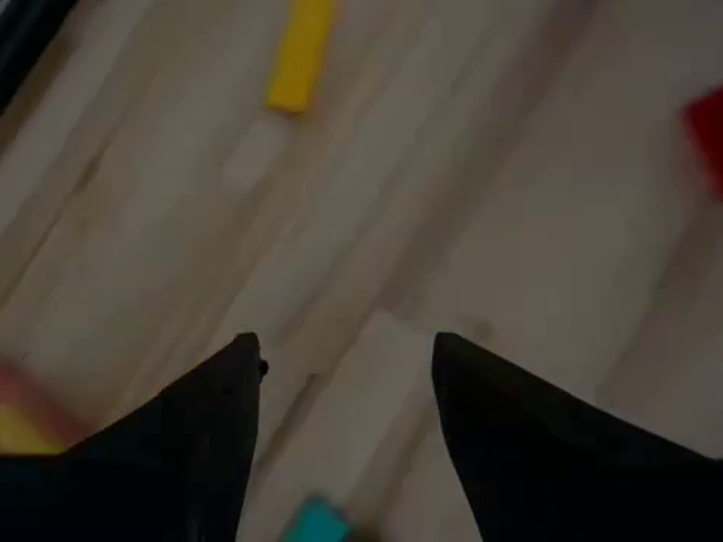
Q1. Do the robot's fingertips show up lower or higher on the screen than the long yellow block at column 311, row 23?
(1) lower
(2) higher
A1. (1) lower

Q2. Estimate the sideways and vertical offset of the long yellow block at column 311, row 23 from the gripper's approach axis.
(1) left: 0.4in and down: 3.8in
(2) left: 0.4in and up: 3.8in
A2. (2) left: 0.4in and up: 3.8in

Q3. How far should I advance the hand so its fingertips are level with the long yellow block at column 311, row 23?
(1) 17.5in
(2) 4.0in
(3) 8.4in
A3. (3) 8.4in

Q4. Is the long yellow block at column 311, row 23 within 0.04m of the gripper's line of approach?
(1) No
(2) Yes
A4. (1) No

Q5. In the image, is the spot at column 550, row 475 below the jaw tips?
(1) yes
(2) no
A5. (1) yes

